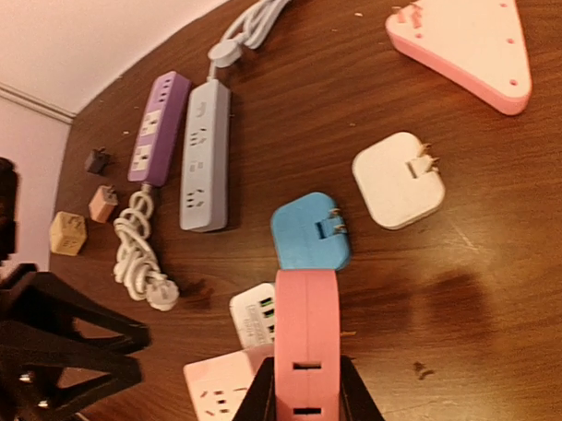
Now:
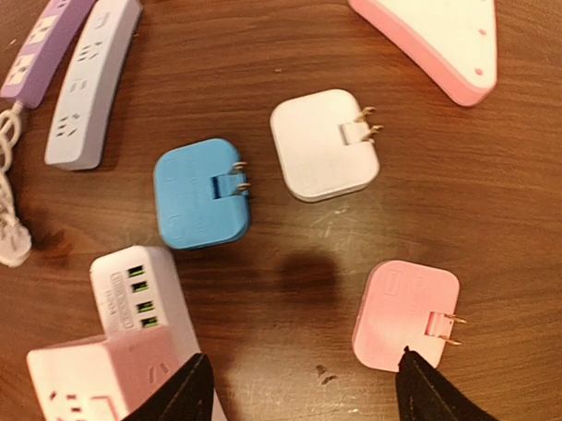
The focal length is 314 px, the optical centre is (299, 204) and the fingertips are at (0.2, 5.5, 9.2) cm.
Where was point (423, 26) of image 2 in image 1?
[457, 55]
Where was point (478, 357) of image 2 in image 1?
[557, 346]
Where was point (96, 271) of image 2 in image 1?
[234, 305]
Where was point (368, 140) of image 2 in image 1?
[432, 170]
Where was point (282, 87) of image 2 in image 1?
[359, 139]
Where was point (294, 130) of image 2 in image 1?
[372, 174]
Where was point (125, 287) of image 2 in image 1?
[259, 315]
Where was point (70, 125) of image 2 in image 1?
[197, 198]
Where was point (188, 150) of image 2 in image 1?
[295, 204]
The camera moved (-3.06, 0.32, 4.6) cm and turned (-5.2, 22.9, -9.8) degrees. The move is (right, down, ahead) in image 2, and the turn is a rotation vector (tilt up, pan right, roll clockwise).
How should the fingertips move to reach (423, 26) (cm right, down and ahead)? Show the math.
Match in image 1: (457, 55)
Lens distortion: too large to triangulate
Depth by eye ~ 18.0 cm
Right of the camera ~ 8.5 cm
Down from the camera ~ -12.3 cm
From the fingertips = (right, down, depth) - fingertips = (8.5, -12.3, 18.0) - (0.2, 5.5, 9.2) = (8.3, -17.8, 8.8) cm
If I closed now, would that point be between the fingertips? no
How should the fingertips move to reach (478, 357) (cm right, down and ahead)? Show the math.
Match in image 1: (557, 346)
Lens distortion: too large to triangulate
Depth by eye ~ 16.8 cm
Right of the camera ~ 11.9 cm
Down from the camera ~ 10.3 cm
From the fingertips = (right, down, depth) - fingertips = (11.9, 10.3, 16.8) - (0.2, 5.5, 9.2) = (11.7, 4.8, 7.6) cm
If I closed now, would that point be between the fingertips? no
